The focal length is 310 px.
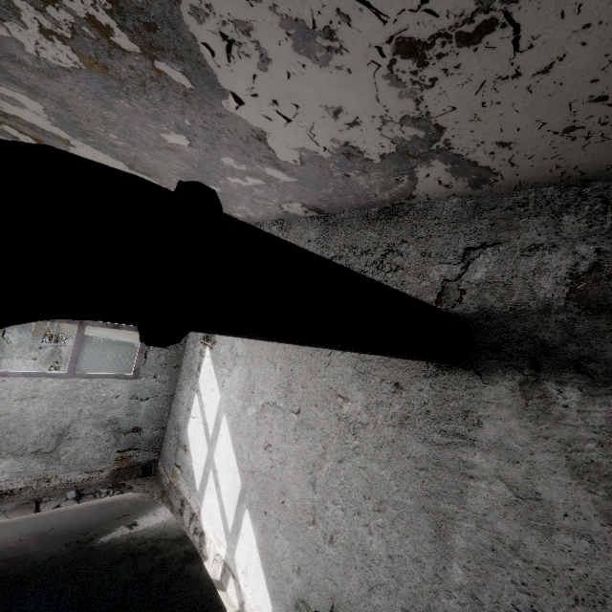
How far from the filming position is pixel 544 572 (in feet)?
8.70

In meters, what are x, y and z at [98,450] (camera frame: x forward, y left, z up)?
(7.24, 4.90, -3.43)

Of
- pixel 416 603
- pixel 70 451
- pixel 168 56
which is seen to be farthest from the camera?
pixel 70 451

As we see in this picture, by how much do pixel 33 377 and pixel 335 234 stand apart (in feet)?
22.1

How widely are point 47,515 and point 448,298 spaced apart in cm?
395

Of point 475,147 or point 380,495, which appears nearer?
point 475,147

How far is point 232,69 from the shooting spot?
2516mm

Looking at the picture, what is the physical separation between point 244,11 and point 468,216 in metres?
3.00

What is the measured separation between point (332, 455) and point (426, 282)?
275cm

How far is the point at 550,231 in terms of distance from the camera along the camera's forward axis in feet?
10.1

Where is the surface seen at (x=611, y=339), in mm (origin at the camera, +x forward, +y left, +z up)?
(2623, -2619, -291)

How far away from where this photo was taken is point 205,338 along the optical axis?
7.68m

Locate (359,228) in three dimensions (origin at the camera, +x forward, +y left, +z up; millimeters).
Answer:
(4820, -836, 1228)

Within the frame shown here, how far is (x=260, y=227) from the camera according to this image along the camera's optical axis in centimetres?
682

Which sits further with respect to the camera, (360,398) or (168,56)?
(360,398)

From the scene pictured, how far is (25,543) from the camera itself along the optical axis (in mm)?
1476

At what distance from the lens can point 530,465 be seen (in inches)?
112

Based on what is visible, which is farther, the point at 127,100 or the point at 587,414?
the point at 127,100

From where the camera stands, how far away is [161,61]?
2613mm

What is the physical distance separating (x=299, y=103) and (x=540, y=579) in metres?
4.69

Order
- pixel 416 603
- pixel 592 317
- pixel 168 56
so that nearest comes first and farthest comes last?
pixel 168 56 → pixel 592 317 → pixel 416 603

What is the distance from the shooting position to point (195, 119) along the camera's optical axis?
337cm

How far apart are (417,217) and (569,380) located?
2.48 meters
